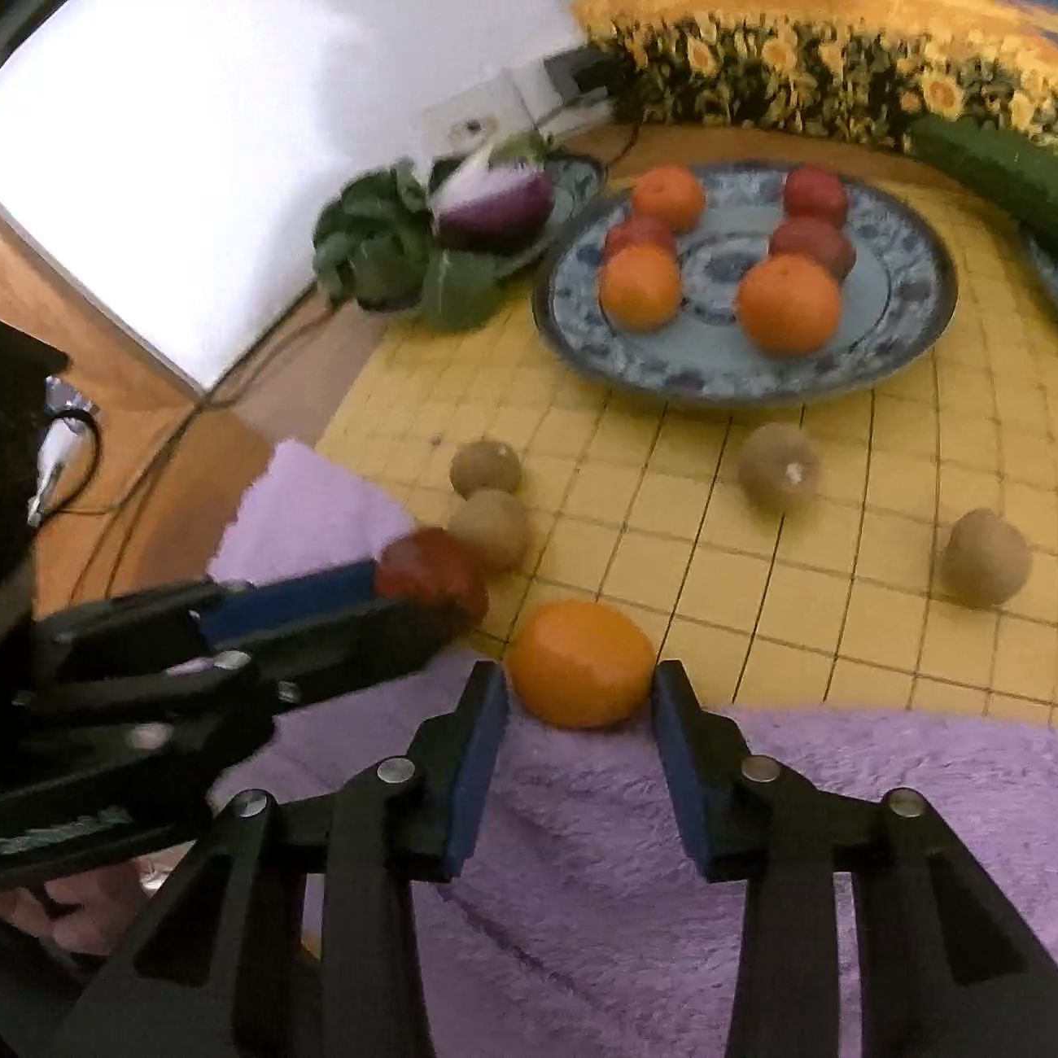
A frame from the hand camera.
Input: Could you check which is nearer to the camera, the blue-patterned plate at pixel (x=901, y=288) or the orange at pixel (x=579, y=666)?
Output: Going with the orange.
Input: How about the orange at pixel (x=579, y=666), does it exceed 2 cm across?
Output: Yes.
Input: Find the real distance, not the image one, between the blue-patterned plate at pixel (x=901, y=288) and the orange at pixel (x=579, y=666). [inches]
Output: approx 7 in
